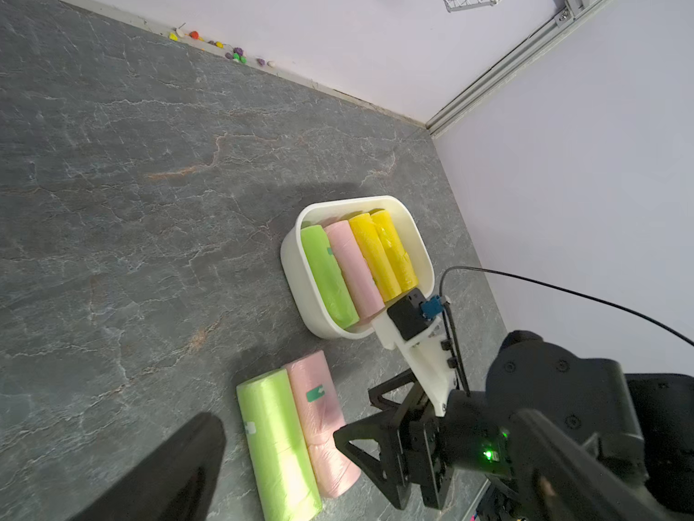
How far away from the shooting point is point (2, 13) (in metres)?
0.299

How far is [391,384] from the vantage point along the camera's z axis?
0.330 meters

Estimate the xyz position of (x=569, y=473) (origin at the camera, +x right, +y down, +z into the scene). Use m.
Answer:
(0.049, 0.044, 0.067)

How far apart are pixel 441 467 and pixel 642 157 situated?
71.9 centimetres

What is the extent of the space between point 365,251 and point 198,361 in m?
0.236

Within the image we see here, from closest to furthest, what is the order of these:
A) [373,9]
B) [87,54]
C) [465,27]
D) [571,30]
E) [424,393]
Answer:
1. [424,393]
2. [87,54]
3. [373,9]
4. [465,27]
5. [571,30]

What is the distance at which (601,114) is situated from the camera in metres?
0.629

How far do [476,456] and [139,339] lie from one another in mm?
293

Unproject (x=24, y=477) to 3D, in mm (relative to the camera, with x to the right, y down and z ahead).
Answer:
(-217, 137, 222)

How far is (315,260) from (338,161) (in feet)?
0.774

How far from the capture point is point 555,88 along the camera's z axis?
67.6 cm

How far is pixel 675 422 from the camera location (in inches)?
6.51

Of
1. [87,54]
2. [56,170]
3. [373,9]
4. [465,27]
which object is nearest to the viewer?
[56,170]

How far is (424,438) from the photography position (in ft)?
0.747

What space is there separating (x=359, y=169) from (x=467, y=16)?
360 millimetres

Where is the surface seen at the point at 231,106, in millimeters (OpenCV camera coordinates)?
(-159, -202, 435)

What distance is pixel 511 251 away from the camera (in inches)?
29.90

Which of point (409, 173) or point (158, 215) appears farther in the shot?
point (409, 173)

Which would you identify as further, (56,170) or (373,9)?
(373,9)

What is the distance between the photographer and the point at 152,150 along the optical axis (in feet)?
1.135

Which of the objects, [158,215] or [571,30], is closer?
[158,215]

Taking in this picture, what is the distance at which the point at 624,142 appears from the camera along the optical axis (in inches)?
23.88

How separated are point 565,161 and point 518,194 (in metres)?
0.114
